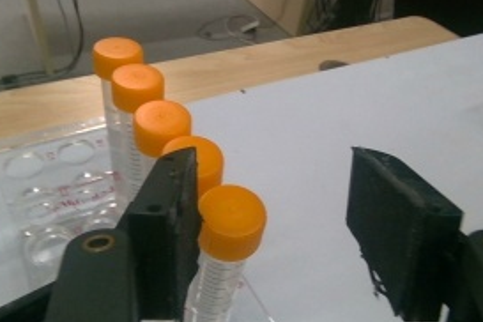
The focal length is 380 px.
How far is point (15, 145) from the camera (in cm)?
18.5
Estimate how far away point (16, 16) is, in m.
1.767
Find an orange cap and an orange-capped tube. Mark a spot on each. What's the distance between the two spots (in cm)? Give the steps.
Orange cap: at (230, 207), depth ≈ 11.0 cm
Orange-capped tube: at (137, 80), depth ≈ 14.9 cm
Offset in the image plane ≈ 5.9 cm
Depth offset = 14.9 − 11.0 = 3.9 cm
Straight-line distance = √(offset in the image plane² + depth offset²) = √(5.9² + 3.9²) = 7.1 cm
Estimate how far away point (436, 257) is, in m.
0.072
